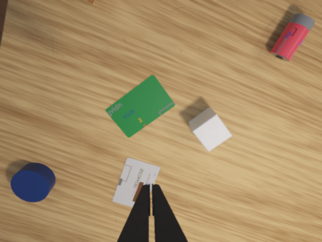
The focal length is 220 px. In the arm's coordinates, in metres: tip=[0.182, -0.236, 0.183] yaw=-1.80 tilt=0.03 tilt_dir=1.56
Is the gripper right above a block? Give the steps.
Block: pixel (209, 129)
Where the gripper would land: (153, 113)
Gap right in the picture ≈ 0.073 m
Gap up in the picture ≈ -0.012 m
Picture right, in the arm's axes = (cos(yaw), sin(yaw)) = (cos(-1.80), sin(-1.80)) = (-0.227, -0.974)
Picture up, in the arm's axes = (-sin(yaw), cos(yaw)) = (0.974, -0.227)
Move = gap right * picture right + gap up * picture up = 0.073 * (-0.227, -0.974) + (-0.012) * (0.974, -0.227) = (-0.028, -0.068) m
Goal = tip + move = (0.182, -0.236) + (-0.028, -0.068) = (0.154, -0.304) m
Distance to move = sqrt((-0.028)^2 + (-0.068)^2) = 0.074 m
Lined up (within 0.02 m)? 0.074 >= 0.02, so no
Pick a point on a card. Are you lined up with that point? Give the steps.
Card: pixel (140, 106)
Where the gripper would land: (153, 113)
Gap right in the picture ≈ -0.019 m
Gap up in the picture ≈ 0.010 m
Picture right, in the arm's axes = (cos(yaw), sin(yaw)) = (cos(-1.80), sin(-1.80)) = (-0.227, -0.974)
Picture up, in the arm's axes = (-sin(yaw), cos(yaw)) = (0.974, -0.227)
Move = gap right * picture right + gap up * picture up = -0.019 * (-0.227, -0.974) + 0.010 * (0.974, -0.227) = (0.014, 0.016) m
Goal = tip + move = (0.182, -0.236) + (0.014, 0.016) = (0.196, -0.220) m
Distance to move = sqrt(0.014^2 + 0.016^2) = 0.021 m
Lined up (within 0.02 m)? 0.021 >= 0.02, so no
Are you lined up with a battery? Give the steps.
Battery: pixel (292, 36)
Where the gripper would land: (153, 113)
Gap right in the picture ≈ 0.168 m
Gap up in the picture ≈ 0.101 m
Picture right, in the arm's axes = (cos(yaw), sin(yaw)) = (cos(-1.80), sin(-1.80)) = (-0.227, -0.974)
Picture up, in the arm's axes = (-sin(yaw), cos(yaw)) = (0.974, -0.227)
Move = gap right * picture right + gap up * picture up = 0.168 * (-0.227, -0.974) + 0.101 * (0.974, -0.227) = (0.060, -0.187) m
Goal = tip + move = (0.182, -0.236) + (0.060, -0.187) = (0.242, -0.423) m
Distance to move = sqrt(0.060^2 + (-0.187)^2) = 0.196 m
Lined up (within 0.02 m)? 0.196 >= 0.02, so no
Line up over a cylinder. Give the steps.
Cylinder: pixel (33, 182)
Where the gripper would land: (153, 113)
Gap right in the picture ≈ -0.177 m
Gap up in the picture ≈ -0.098 m
Picture right, in the arm's axes = (cos(yaw), sin(yaw)) = (cos(-1.80), sin(-1.80)) = (-0.227, -0.974)
Picture up, in the arm's axes = (-sin(yaw), cos(yaw)) = (0.974, -0.227)
Move = gap right * picture right + gap up * picture up = -0.177 * (-0.227, -0.974) + (-0.098) * (0.974, -0.227) = (-0.055, 0.195) m
Goal = tip + move = (0.182, -0.236) + (-0.055, 0.195) = (0.127, -0.041) m
Distance to move = sqrt((-0.055)^2 + 0.195^2) = 0.203 m
Already lined up (within 0.02 m)? 0.203 >= 0.02, so no
